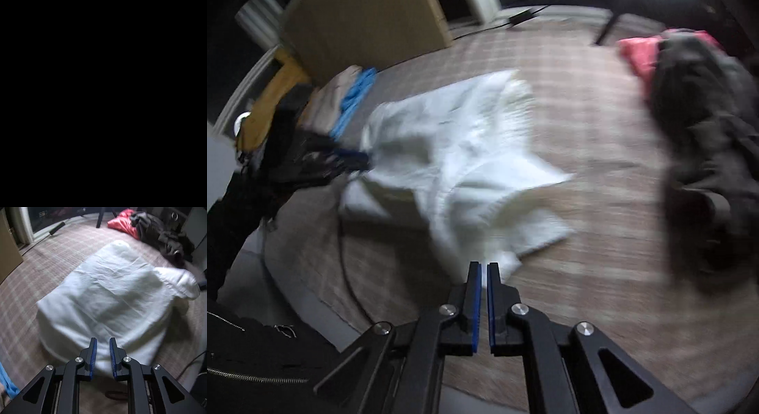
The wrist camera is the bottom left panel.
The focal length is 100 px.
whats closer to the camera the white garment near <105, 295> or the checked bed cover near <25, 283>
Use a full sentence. Looking at the white garment near <105, 295> and the checked bed cover near <25, 283>, what sits nearer the lens is the white garment.
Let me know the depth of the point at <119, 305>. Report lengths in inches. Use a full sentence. From where the picture was taken, the point at <119, 305> is about 5.4 inches away.
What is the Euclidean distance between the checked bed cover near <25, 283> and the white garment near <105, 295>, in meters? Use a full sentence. Between the checked bed cover near <25, 283> and the white garment near <105, 295>, the distance is 0.203 meters.
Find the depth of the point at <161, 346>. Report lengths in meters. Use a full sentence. From where the picture was taken, the point at <161, 346> is about 0.157 meters away.
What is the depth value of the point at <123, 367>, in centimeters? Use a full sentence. Measured from the camera, the point at <123, 367> is 6.8 centimeters away.
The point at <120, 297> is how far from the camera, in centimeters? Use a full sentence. The distance between the lens and the point at <120, 297> is 14.0 centimeters.
